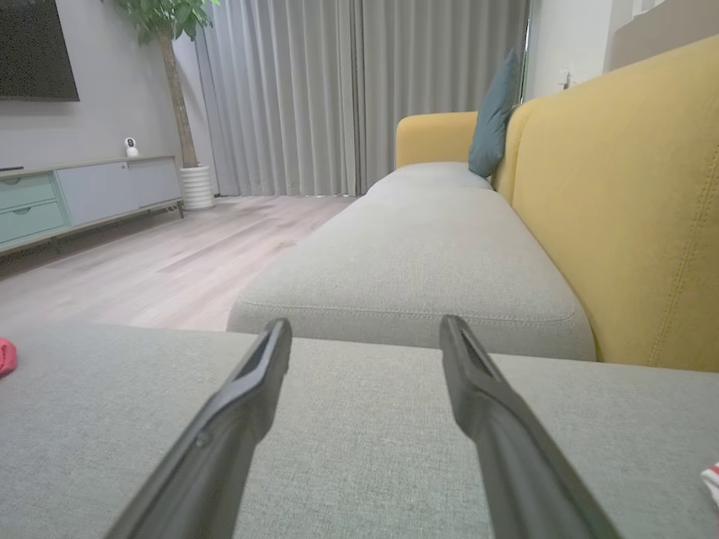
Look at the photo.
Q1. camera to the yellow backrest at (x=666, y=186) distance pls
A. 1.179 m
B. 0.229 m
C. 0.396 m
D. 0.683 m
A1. C

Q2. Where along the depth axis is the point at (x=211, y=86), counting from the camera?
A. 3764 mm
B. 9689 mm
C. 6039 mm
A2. A

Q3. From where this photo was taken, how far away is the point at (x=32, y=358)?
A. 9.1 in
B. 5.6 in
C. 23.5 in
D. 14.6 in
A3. D

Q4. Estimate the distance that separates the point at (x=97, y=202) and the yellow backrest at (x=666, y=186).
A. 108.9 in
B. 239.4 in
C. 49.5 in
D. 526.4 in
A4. A

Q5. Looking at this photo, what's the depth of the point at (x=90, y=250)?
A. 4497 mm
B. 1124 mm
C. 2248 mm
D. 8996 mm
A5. C

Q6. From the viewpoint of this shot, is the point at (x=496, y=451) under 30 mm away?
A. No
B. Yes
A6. A

